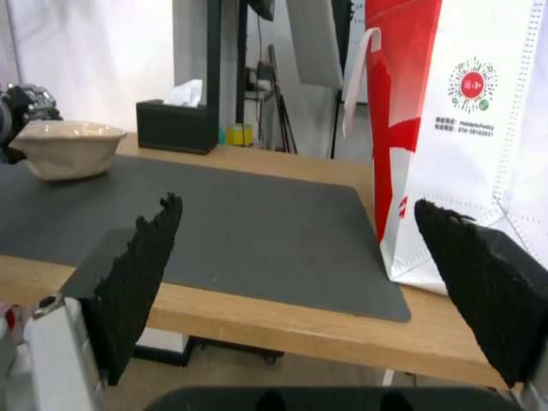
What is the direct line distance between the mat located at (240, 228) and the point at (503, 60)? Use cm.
37.2 cm
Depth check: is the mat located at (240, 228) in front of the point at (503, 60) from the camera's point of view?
no
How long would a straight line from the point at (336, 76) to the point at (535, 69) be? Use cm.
155.4 cm
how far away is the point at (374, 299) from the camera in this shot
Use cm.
34.1 cm
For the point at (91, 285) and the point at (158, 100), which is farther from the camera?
the point at (158, 100)
